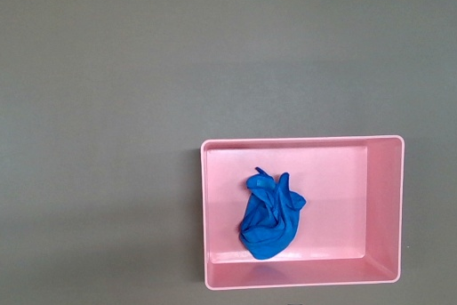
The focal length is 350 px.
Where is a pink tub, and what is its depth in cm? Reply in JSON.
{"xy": [349, 177], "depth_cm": 64.0}
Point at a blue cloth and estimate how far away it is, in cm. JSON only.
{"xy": [268, 228], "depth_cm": 60.8}
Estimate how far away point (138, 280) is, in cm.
65.2
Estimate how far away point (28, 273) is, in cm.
64.6
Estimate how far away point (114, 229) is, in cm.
64.1
